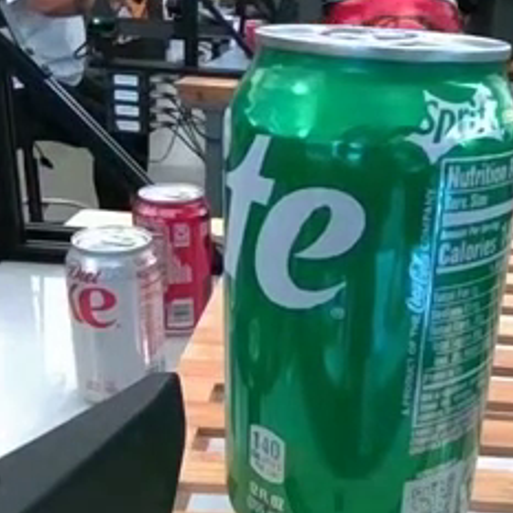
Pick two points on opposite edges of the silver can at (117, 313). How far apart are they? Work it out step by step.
Real span ~ 6.2 cm
Edges: (70, 315), (161, 312)
Apparent span = sqrt((161 - 70)**2 + (315 - 312)**2) = 91 px
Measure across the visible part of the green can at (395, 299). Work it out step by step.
Real span ~ 6.1 cm
Edges: (225, 288), (497, 307)
Apparent span = sqrt((497 - 225)**2 + (307 - 288)**2) = 273 px
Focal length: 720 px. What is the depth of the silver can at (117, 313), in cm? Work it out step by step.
Distance = focal length * real span / apparent span = 720 * 6.2 / 91 = 49.1 cm
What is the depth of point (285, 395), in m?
0.160
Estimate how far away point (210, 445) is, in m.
0.235
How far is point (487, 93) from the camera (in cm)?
14.0
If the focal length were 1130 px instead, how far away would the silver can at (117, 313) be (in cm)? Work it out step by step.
Distance = focal length * real span / apparent span = 1130 * 6.2 / 91 = 77.0 cm
